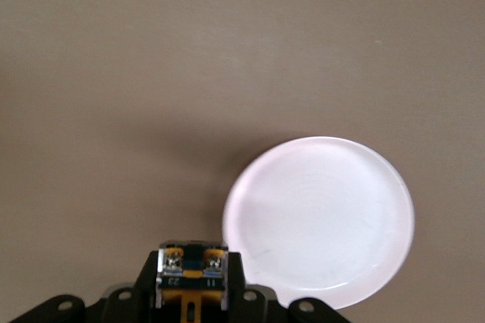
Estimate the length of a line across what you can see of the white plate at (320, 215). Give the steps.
Physical span: about 18.8 cm
Edges: (224, 217), (413, 226)
Span in pixels = sqrt((413 - 224)^2 + (226 - 217)^2) = 189 px
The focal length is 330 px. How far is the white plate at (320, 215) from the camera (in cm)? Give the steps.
Distance from the camera = focal length * physical span / span in pixels = 330 * 18.8 / 189 = 32.8 cm
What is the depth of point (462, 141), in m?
0.320
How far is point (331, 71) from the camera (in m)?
0.318
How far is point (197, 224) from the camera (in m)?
0.354
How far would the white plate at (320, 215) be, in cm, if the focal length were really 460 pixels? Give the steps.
Distance from the camera = focal length * physical span / span in pixels = 460 * 18.8 / 189 = 45.8 cm
